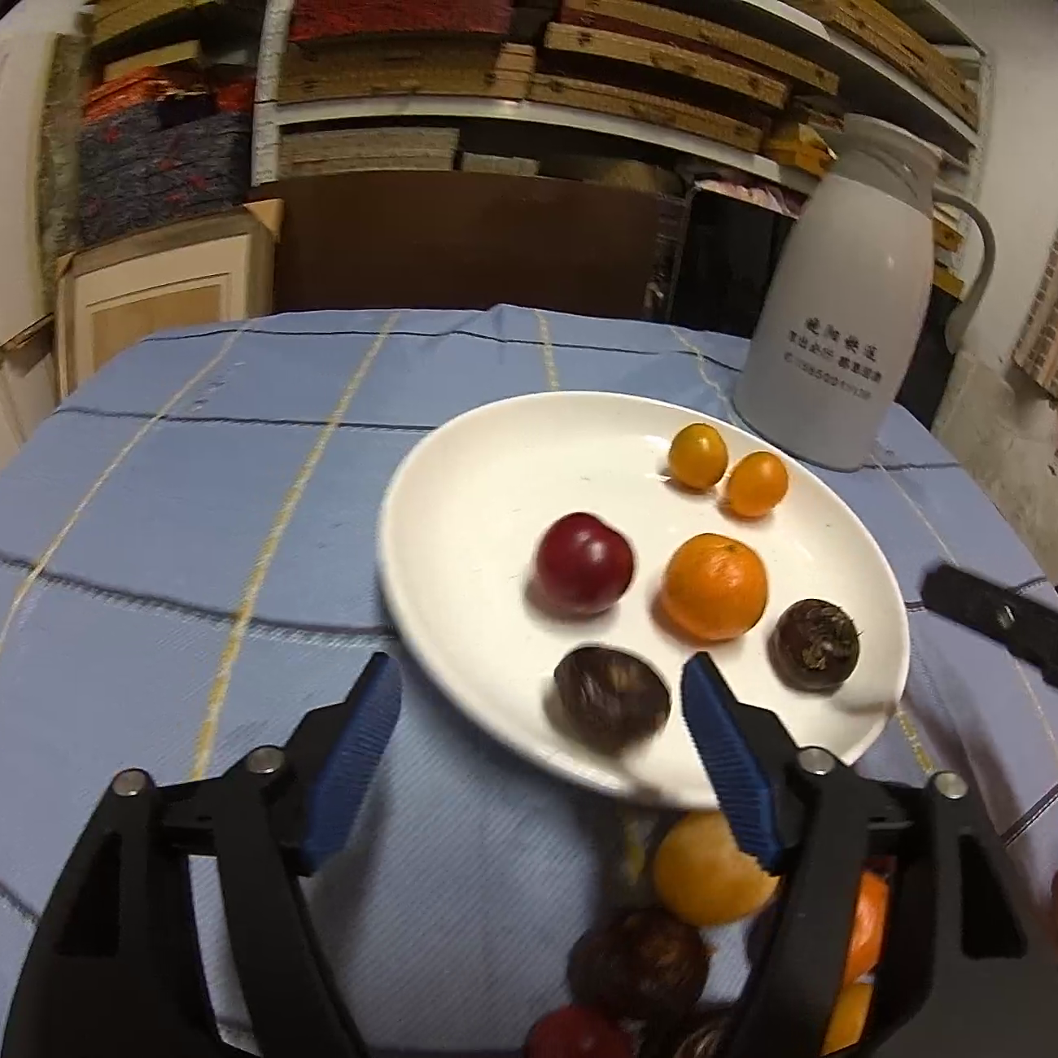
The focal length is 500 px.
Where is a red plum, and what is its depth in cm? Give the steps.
Location: (582, 561)
Edge pixels: (541, 539), (622, 594)
Span in the image = √((622 − 541)² + (594 − 539)²) = 98 px
Physical span ≈ 3.8 cm
Distance = focal length × physical span ÷ span in the image = 500 × 3.8 ÷ 98 = 19.4 cm
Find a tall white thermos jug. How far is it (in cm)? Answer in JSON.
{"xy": [833, 351], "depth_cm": 31.4}
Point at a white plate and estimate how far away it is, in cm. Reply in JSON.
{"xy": [480, 503], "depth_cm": 25.2}
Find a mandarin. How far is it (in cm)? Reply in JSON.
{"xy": [714, 584], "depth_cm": 19.0}
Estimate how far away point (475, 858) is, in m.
0.14
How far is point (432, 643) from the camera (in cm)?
15.9
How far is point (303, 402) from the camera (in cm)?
33.2
